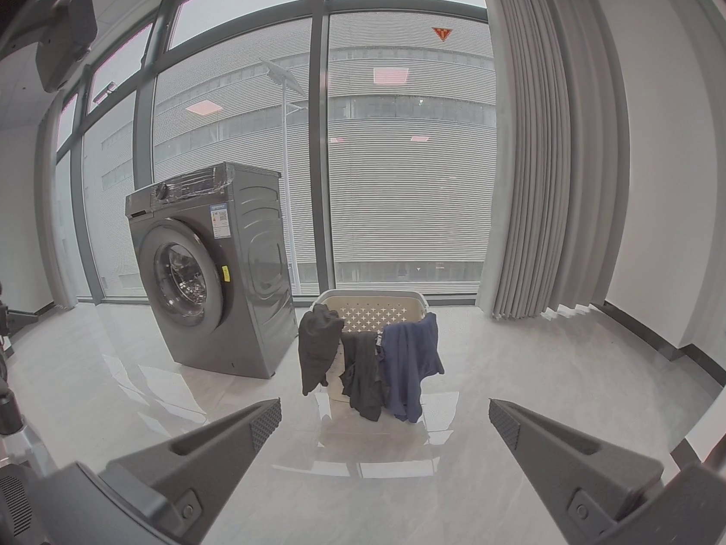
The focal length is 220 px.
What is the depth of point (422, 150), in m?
1.201
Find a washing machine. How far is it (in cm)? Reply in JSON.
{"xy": [208, 239], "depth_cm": 62.0}
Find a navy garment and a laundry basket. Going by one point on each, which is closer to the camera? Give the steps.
Navy garment: pixel (410, 359), depth ≈ 62.0 cm
Laundry basket: pixel (363, 308), depth ≈ 88.2 cm
Depths: 62.0 < 88.2
Closer to the camera: navy garment
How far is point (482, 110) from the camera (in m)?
1.081
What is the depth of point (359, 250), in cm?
144.9
